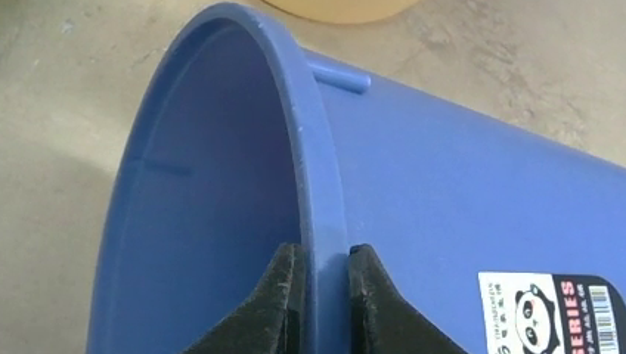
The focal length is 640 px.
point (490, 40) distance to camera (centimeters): 51.0
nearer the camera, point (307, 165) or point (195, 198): point (307, 165)
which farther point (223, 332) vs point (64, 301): point (64, 301)
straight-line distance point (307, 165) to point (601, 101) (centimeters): 49.2
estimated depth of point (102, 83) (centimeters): 36.2
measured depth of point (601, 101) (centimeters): 55.8
